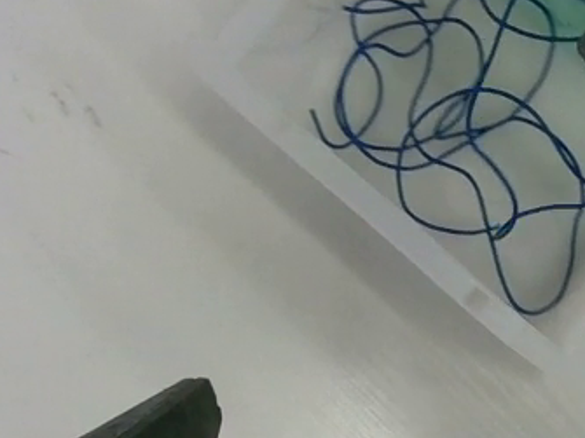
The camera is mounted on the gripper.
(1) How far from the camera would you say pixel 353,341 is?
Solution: 33.1 cm.
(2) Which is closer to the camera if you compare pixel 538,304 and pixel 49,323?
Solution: Pixel 538,304.
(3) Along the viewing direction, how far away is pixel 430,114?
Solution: 32.5 cm.
